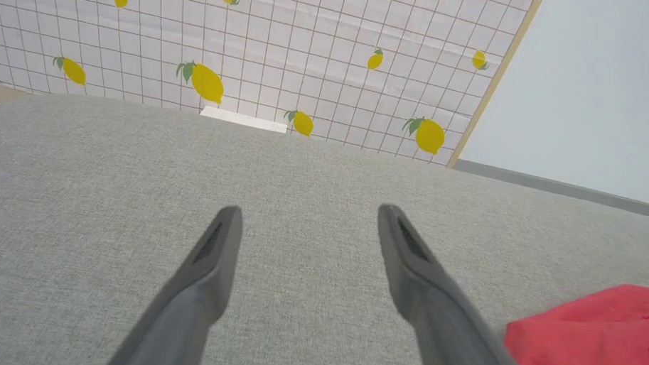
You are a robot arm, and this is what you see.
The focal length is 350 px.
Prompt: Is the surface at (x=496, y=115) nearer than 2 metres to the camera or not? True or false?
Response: True

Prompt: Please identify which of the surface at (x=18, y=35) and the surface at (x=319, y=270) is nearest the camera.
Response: surface at (x=319, y=270)

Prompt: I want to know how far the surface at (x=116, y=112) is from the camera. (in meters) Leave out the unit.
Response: 0.365

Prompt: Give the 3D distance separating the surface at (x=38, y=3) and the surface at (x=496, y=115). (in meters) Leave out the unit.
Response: 1.254

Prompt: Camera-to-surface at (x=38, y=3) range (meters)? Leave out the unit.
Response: 0.747

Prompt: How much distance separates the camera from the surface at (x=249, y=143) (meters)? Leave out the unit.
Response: 0.377

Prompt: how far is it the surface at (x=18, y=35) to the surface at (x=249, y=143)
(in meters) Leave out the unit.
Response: 0.854

